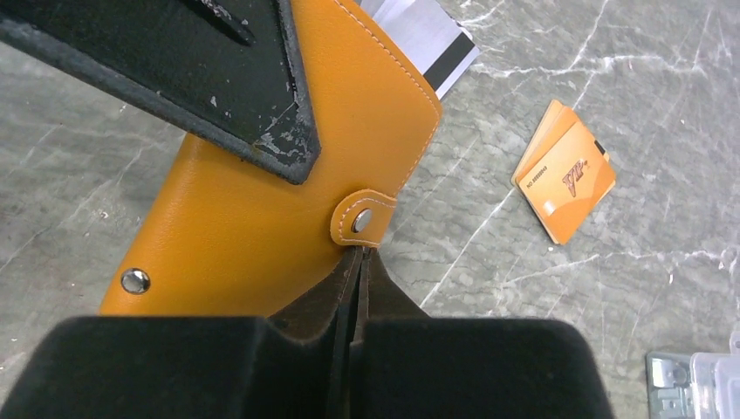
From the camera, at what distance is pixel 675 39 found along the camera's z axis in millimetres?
371

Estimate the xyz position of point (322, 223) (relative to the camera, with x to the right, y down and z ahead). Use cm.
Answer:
(-1.7, 0.5, 11.9)

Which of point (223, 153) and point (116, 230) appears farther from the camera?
point (116, 230)

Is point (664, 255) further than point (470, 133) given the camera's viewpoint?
Yes

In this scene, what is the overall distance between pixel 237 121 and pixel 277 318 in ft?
0.146

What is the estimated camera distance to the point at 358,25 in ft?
0.329

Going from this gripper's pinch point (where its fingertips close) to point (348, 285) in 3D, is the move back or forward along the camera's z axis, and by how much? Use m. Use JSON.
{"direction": "back", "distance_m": 0.047}

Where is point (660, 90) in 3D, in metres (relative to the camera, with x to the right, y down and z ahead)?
(0.261, -0.108, 0.345)

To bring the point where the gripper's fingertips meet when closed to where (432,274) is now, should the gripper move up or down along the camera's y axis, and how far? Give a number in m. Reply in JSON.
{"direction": "down", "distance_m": 0.020}

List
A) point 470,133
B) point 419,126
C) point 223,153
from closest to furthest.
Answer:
point 223,153 → point 419,126 → point 470,133

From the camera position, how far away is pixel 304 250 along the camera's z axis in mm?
118

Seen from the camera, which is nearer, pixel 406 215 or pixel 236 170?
pixel 236 170

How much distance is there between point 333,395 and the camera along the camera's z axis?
2.44 inches

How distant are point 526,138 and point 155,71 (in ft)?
0.816

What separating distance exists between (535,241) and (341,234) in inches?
7.07

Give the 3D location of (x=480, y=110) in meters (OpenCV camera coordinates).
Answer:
(0.070, -0.066, 0.257)

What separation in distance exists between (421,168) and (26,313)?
0.646 ft

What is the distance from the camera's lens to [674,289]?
30.2 centimetres

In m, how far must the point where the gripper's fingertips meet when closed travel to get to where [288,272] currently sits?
0.039

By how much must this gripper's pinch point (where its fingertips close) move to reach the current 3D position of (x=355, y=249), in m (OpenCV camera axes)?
(-0.002, -0.004, -0.013)

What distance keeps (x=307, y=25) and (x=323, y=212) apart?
0.172ft

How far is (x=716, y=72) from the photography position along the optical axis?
1.280 ft

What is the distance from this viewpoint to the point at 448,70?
0.243 m

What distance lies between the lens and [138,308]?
0.304 ft

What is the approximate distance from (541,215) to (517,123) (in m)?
0.067

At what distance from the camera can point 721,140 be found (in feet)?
1.215

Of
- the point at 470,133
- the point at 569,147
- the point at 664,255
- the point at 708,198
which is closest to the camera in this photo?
the point at 470,133
